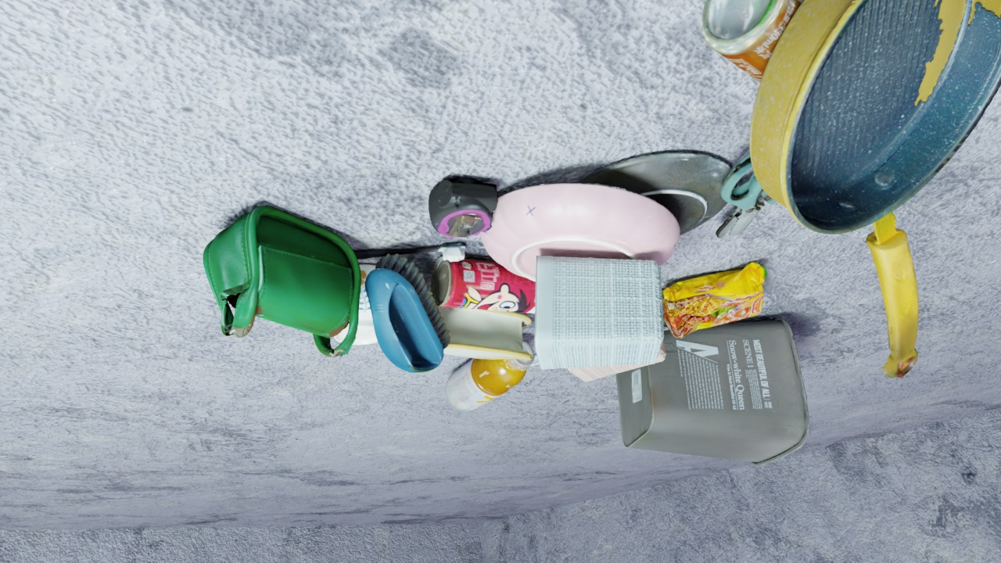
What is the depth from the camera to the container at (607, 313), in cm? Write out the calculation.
Edge pixels: (535, 313), (662, 313)
Actual span across the view ≈ 11.7 cm
Span in the image = 662 - 535 = 127 px
Focal length ≈ 720 px
Depth = focal length · actual span / span in the image = 720 · 11.7 / 127 = 66.3 cm
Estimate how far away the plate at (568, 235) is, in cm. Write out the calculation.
Edge pixels: (481, 242), (675, 217)
Actual span across the view ≈ 18.6 cm
Span in the image = √((675 - 481)² + (242 - 217)²) = 196 px
Depth = focal length · actual span / span in the image = 720 · 18.6 / 196 = 68.3 cm
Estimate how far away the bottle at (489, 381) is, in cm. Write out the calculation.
Edge pixels: (450, 403), (531, 359)
Actual span across the view ≈ 13.4 cm
Span in the image = √((531 - 450)² + (403 - 359)²) = 92 px
Depth = focal length · actual span / span in the image = 720 · 13.4 / 92 = 104.9 cm
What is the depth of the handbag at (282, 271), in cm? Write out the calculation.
Edge pixels: (208, 280), (361, 280)
Actual span across the view ≈ 13.5 cm
Span in the image = 361 - 208 = 153 px
Depth = focal length · actual span / span in the image = 720 · 13.5 / 153 = 63.5 cm
